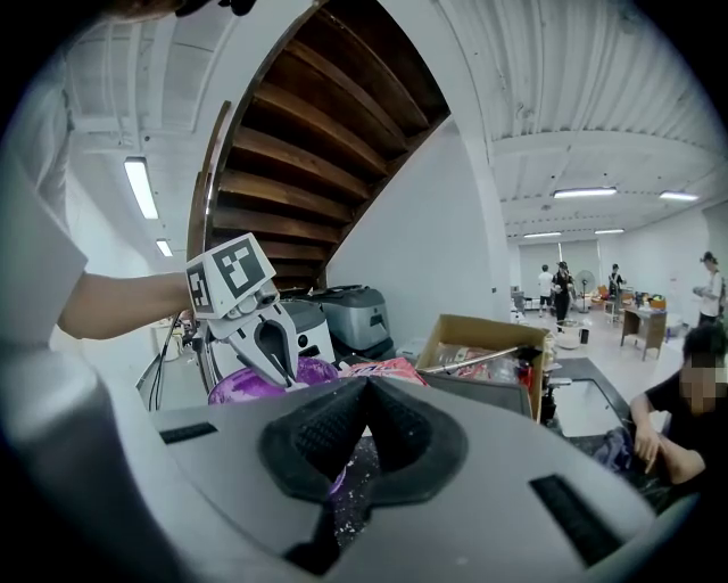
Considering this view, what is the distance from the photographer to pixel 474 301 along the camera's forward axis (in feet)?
3.879

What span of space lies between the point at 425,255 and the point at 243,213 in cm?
145.1

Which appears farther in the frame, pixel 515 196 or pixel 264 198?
pixel 515 196

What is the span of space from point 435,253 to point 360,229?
788 mm

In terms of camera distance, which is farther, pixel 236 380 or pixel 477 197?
pixel 477 197

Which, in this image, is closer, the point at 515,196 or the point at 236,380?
the point at 236,380

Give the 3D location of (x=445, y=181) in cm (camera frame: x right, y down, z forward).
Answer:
(61.1, -88.5, 116.4)

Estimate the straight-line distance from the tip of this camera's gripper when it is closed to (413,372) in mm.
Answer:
384

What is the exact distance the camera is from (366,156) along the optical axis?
3.662 feet

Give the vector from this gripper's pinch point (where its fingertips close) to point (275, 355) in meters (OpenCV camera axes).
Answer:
(-0.124, 0.037, 0.110)

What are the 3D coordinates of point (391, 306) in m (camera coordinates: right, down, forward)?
(0.214, 0.134, 1.573)

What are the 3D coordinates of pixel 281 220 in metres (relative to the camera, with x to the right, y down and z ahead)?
(-0.731, -0.605, 1.286)

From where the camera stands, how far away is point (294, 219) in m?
1.373

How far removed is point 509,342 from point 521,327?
0.320 ft

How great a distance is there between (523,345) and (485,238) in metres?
0.797

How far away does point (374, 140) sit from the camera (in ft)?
3.535

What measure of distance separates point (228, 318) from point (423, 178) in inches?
62.63

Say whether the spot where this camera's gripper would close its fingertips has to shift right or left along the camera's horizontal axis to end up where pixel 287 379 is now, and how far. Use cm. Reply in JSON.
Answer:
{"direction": "left", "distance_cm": 9.9}

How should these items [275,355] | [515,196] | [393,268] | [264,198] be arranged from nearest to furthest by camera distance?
[275,355]
[264,198]
[393,268]
[515,196]

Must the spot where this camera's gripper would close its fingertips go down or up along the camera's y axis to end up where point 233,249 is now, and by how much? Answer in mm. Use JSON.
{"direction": "up", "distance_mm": 98}

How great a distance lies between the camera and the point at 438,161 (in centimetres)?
115.5

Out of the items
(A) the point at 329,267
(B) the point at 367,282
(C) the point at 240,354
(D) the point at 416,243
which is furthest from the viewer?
(A) the point at 329,267

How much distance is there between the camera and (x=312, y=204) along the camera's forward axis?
1272mm

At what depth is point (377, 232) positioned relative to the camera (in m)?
1.565

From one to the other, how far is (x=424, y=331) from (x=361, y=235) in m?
1.103

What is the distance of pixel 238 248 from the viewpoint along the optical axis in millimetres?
155

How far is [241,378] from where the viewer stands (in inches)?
7.52
